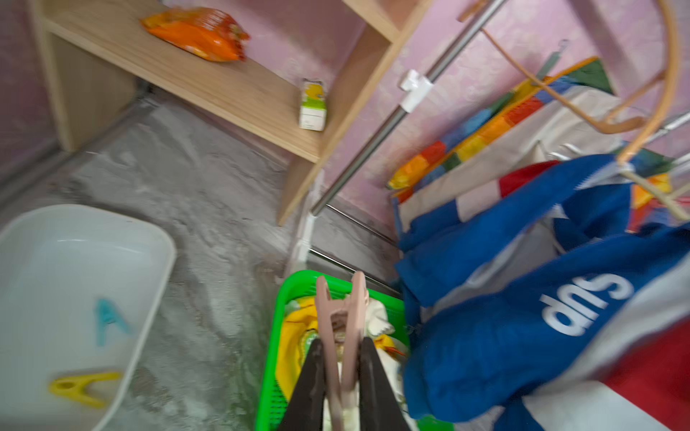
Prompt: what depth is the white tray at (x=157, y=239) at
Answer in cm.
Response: Approx. 36.5 centimetres.

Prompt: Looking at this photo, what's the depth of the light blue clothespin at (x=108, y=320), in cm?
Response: Approx. 32.0 centimetres.

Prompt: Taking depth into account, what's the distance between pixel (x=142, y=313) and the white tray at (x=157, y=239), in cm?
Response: Approx. 9.9 centimetres.

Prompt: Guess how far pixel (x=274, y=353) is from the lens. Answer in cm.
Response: Approx. 33.4 centimetres.

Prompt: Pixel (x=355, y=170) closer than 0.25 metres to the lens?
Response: No.

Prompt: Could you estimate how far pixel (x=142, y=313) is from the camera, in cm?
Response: Approx. 34.6 centimetres.

